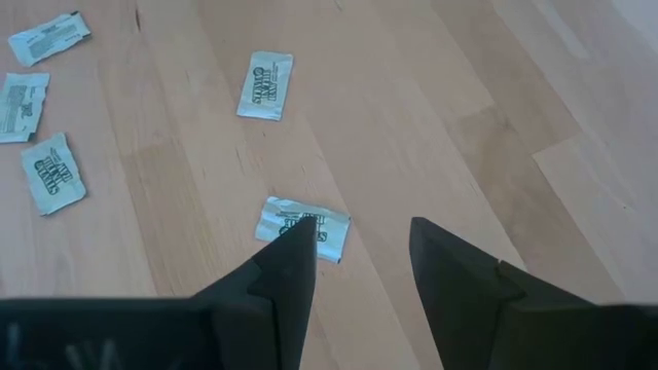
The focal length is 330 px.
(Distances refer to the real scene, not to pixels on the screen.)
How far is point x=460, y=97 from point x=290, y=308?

About 24.0 cm apart.

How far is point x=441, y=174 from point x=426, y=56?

About 10.4 cm apart.

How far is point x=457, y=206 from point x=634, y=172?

About 13.6 cm apart.

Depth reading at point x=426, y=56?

Roughly 27.7 cm from the viewpoint.

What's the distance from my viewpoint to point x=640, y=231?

Close to 23.1 cm.

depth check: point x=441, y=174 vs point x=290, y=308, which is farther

Farther: point x=441, y=174

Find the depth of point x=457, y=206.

Depth: 23.9 cm.

